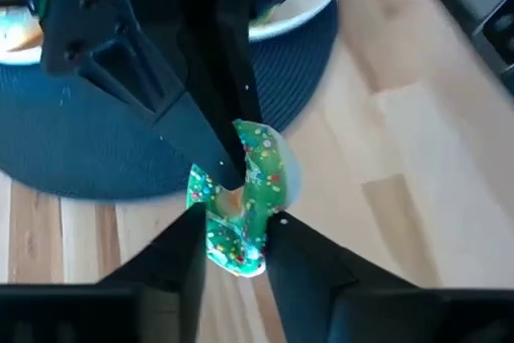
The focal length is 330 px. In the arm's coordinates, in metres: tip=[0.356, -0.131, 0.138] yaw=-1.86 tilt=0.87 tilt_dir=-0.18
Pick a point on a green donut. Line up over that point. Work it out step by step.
Green donut: pixel (246, 197)
Going straight down, the gripper lands at: (241, 222)
Offset right in the picture ≈ 0.002 m
Offset up in the picture ≈ 0.007 m
Picture right, in the arm's axes = (cos(yaw), sin(yaw)) = (cos(-1.86), sin(-1.86)) = (-0.285, -0.958)
Picture up, in the arm's axes = (-sin(yaw), cos(yaw)) = (0.958, -0.285)
Move = offset right × picture right + offset up × picture up = 0.002 × (-0.285, -0.958) + 0.007 × (0.958, -0.285) = (0.006, -0.004) m
Goal = tip + move = (0.356, -0.131) + (0.006, -0.004) = (0.362, -0.135) m
Length of the move = √(0.006² + (-0.004)²) = 0.007 m
Lined up before moving (within 0.02 m)? 0.007 < 0.02, so yes
